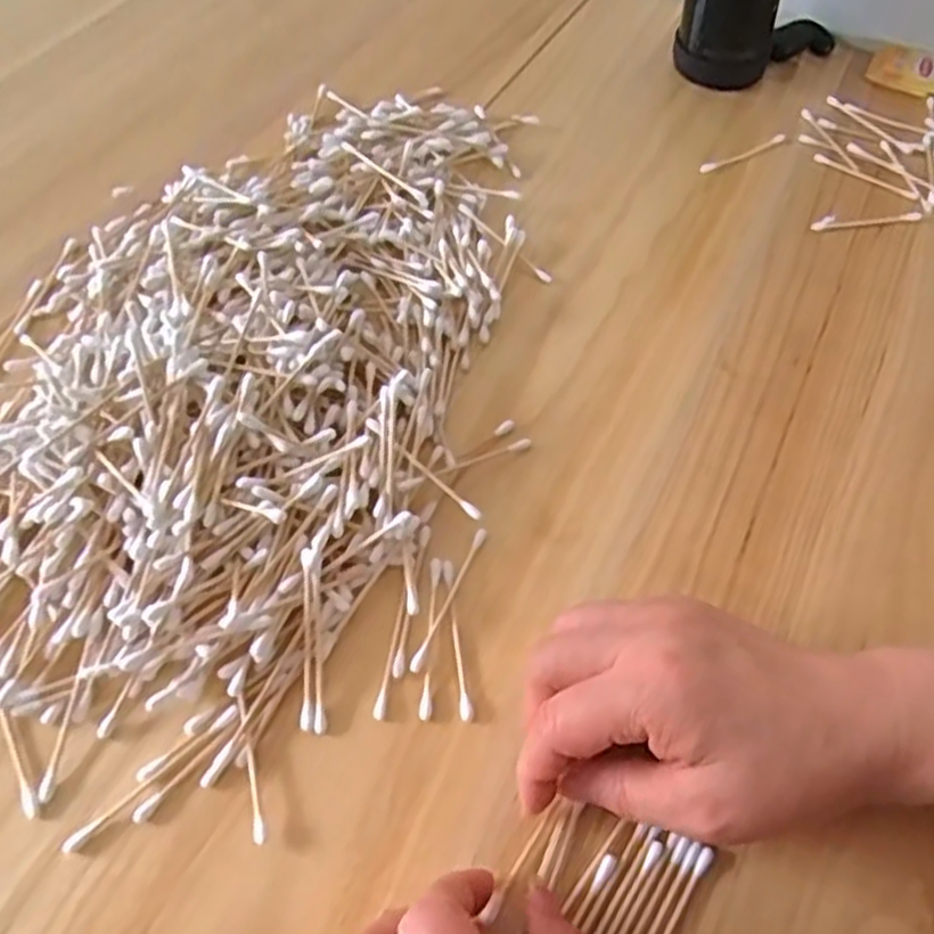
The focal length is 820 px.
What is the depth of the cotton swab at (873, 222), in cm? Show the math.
Edges: (810, 225), (923, 214)
Actual span: about 7.0 cm
Span in pixels = sqrt((923 - 810)^2 + (225 - 214)^2) = 114 px
Depth = focal length * actual span / span in pixels = 820 * 7.0 / 114 = 50.4 cm
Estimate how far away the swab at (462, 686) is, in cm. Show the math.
Edges: (448, 560), (467, 722)
Actual span: about 6.9 cm
Span in pixels = sqrt((467 - 448)^2 + (722 - 560)^2) = 163 px
Depth = focal length * actual span / span in pixels = 820 * 6.9 / 163 = 34.7 cm
